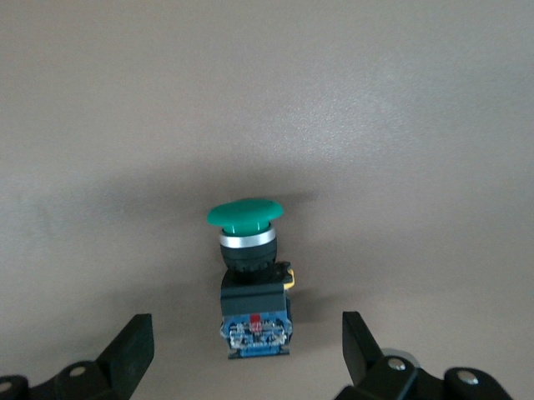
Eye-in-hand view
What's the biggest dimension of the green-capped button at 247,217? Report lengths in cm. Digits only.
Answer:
3.7
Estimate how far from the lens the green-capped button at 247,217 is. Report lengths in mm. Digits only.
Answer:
166
